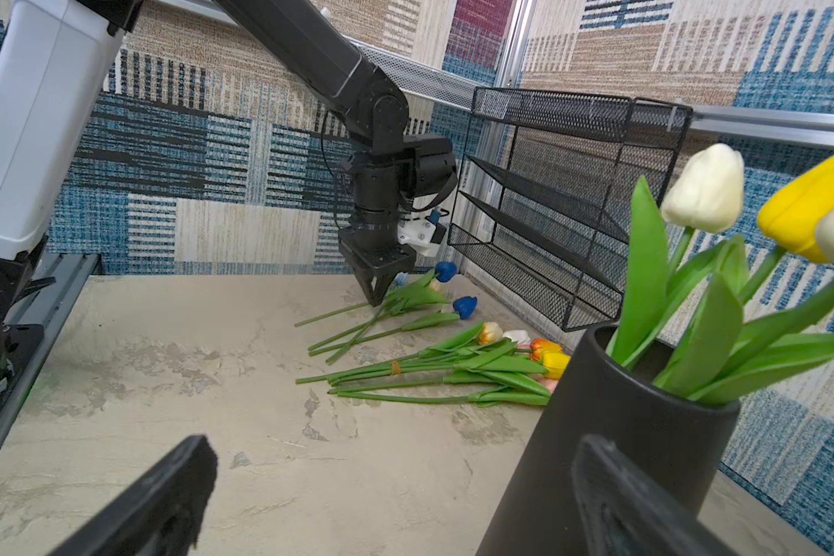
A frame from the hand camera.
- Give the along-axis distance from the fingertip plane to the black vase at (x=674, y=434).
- Around 5.3 cm.
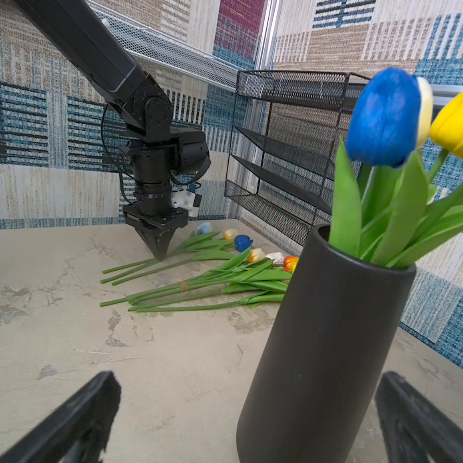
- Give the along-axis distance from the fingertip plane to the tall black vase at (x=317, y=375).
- Around 6.0 cm.
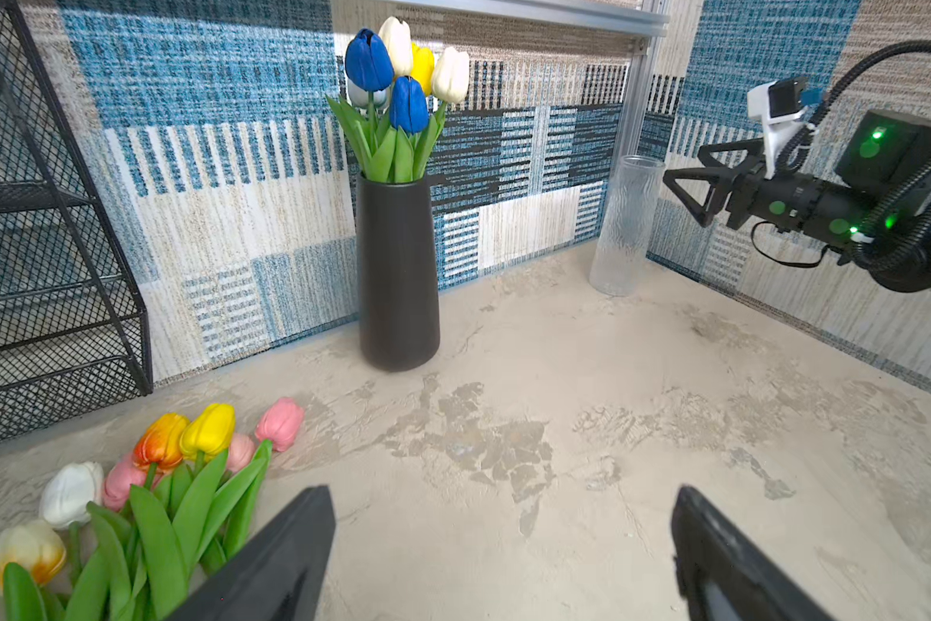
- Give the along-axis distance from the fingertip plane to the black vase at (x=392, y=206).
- Around 31.9 cm.
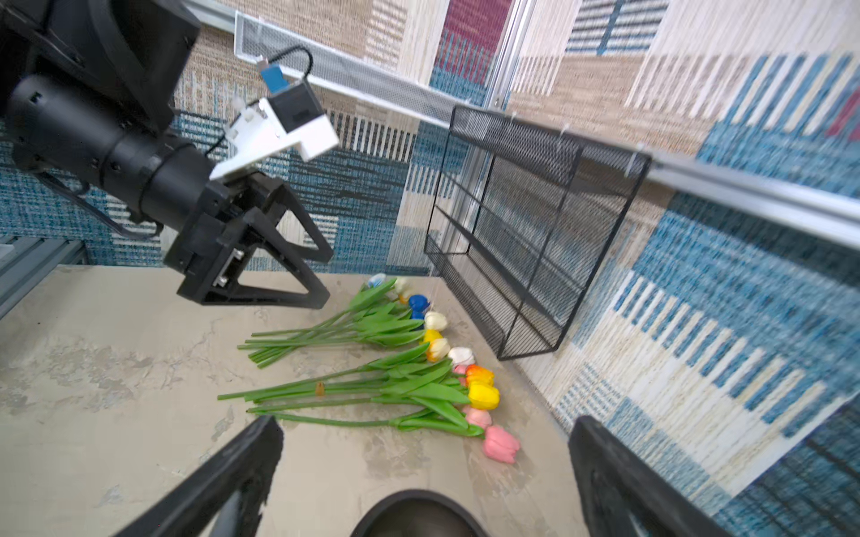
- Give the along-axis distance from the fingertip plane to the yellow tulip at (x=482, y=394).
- Around 23.1 cm.
